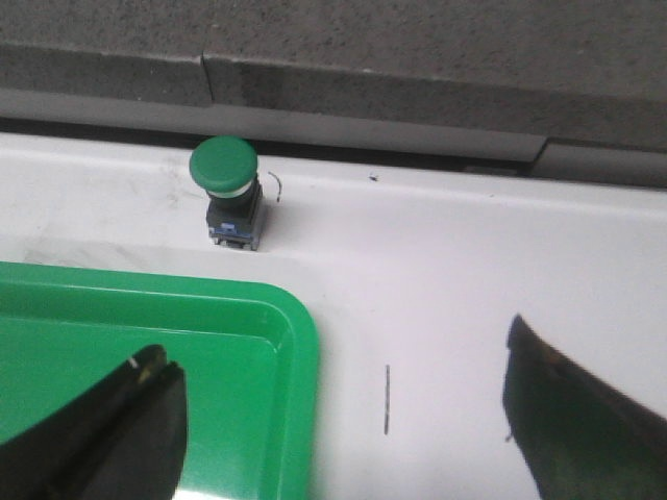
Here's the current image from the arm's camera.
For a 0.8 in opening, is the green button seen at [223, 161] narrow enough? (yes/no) No.
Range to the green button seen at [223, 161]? ~11.2 in.
